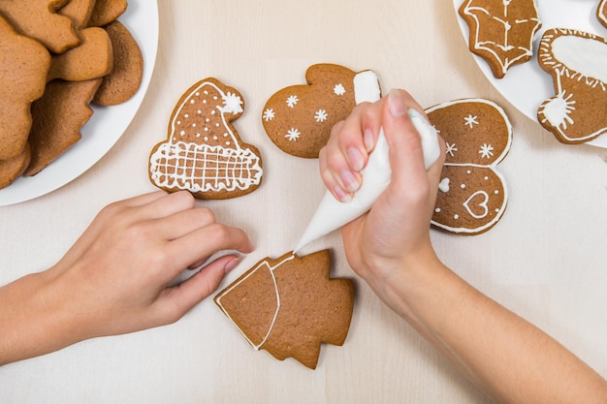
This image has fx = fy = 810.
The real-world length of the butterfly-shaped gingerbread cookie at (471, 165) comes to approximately 9 centimetres.
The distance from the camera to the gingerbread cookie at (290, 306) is 55 centimetres.
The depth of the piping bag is 49 centimetres.
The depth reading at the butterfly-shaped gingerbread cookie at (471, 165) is 56 centimetres.
